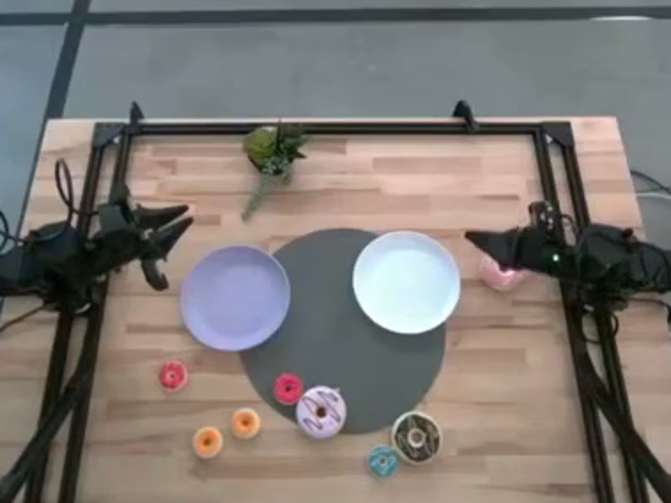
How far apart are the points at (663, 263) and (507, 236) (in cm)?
23.3
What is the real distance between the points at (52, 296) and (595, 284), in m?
0.852
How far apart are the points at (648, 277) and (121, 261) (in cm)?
79.7
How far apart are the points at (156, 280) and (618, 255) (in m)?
0.657
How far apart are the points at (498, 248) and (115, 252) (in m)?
0.582
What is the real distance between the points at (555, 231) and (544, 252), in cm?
3.8
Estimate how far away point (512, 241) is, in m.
0.849
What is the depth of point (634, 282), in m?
0.829
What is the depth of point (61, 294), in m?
0.904
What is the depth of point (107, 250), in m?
0.853
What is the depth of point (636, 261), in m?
0.847
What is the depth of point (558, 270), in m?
0.857
